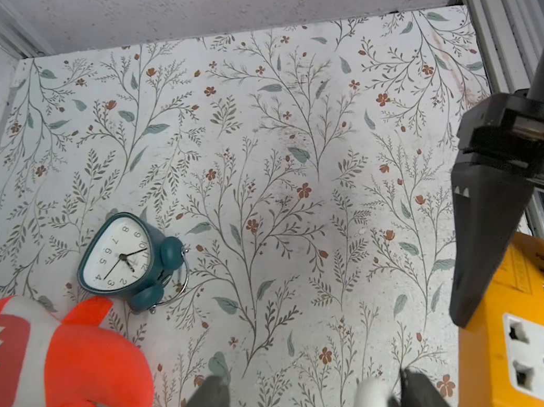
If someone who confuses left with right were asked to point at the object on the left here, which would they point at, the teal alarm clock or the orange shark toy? the teal alarm clock
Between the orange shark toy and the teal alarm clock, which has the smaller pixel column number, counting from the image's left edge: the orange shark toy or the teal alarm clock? the orange shark toy
